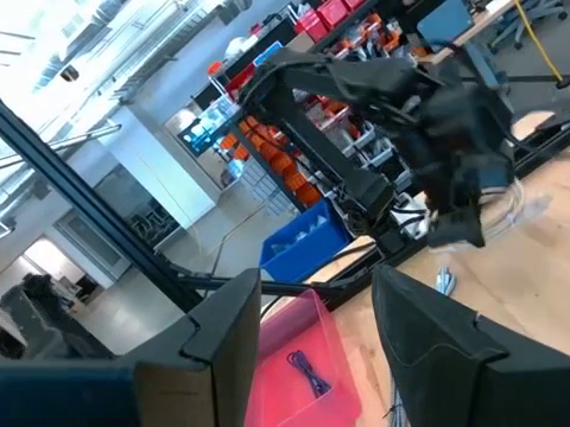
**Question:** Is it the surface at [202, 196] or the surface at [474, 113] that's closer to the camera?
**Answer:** The surface at [474, 113] is nearer the lens.

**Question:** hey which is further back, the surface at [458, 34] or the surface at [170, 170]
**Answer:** the surface at [170, 170]

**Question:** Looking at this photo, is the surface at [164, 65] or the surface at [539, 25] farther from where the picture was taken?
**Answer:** The surface at [164, 65] is deeper.

